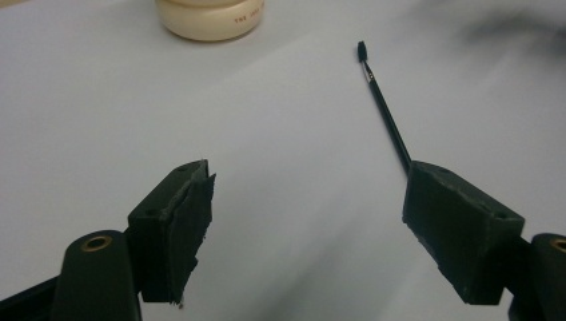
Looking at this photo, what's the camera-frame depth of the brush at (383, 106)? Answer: The brush at (383, 106) has a depth from the camera of 23.2 cm.
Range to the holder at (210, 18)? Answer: The holder at (210, 18) sits 25.1 cm from the camera.
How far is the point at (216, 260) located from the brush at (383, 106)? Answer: A string stretched from the point at (216, 260) to the brush at (383, 106) would measure 17.0 cm.
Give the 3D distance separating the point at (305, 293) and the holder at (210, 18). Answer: The direct distance between the point at (305, 293) and the holder at (210, 18) works out to 23.0 cm.
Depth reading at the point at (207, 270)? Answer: From the lens, the point at (207, 270) is about 15.0 cm away.
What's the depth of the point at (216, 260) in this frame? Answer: The camera sees the point at (216, 260) at a depth of 15.4 cm.
